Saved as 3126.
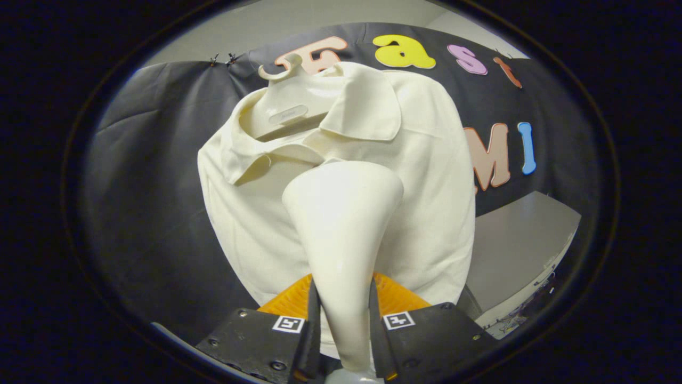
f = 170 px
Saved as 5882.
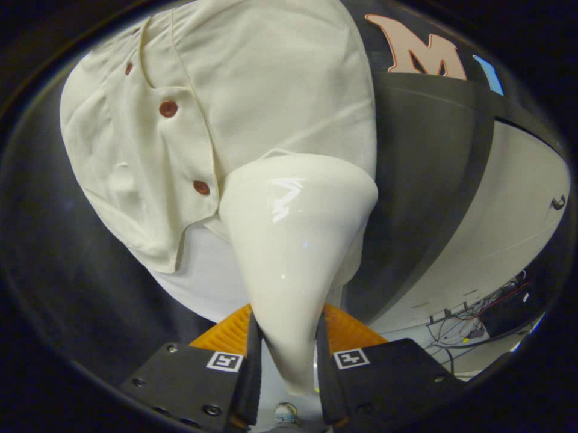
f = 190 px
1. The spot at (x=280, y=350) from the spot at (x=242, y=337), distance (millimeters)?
29
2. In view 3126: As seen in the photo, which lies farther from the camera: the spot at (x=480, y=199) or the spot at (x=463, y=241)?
spot at (x=480, y=199)
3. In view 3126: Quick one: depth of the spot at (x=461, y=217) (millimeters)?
181
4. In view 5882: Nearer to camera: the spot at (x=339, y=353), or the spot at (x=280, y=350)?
spot at (x=339, y=353)
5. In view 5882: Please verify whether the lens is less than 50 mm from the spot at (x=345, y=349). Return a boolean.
false
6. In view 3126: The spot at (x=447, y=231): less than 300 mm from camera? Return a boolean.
true
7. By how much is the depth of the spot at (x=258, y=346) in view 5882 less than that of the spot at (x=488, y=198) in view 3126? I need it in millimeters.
496
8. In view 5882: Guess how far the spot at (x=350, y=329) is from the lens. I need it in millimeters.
89
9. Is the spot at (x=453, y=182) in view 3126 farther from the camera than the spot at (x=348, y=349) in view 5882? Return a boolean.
true
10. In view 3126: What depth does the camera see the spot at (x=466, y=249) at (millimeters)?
185
